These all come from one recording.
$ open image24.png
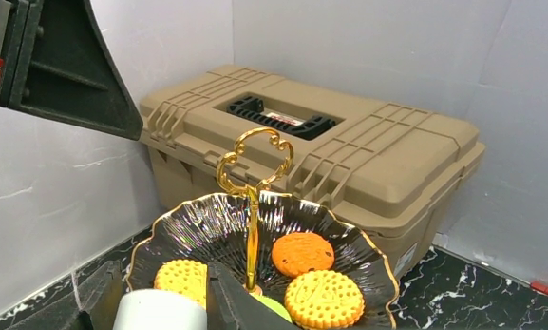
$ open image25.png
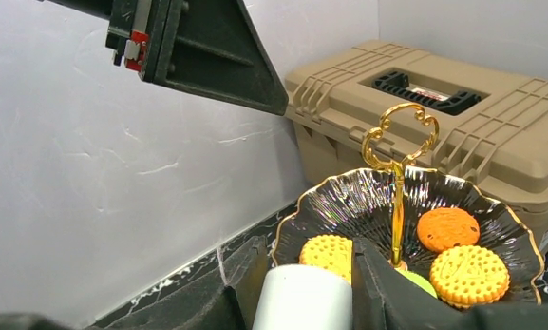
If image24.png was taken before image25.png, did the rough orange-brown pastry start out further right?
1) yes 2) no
2)
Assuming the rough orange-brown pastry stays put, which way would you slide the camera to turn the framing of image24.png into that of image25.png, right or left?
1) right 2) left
2)
